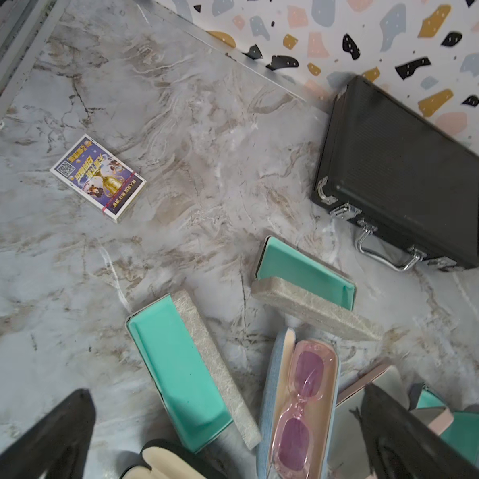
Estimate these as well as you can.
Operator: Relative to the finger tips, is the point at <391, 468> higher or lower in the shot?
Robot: In the shot, the point at <391, 468> appears lower than the finger tips.
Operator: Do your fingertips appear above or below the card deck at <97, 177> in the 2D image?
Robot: The fingertips appear below the card deck at <97, 177> in the 2D image.
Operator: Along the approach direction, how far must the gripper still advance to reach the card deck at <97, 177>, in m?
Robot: It's 0.258 m.
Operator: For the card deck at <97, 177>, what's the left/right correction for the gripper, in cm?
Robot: 15.1 cm left, more or less.
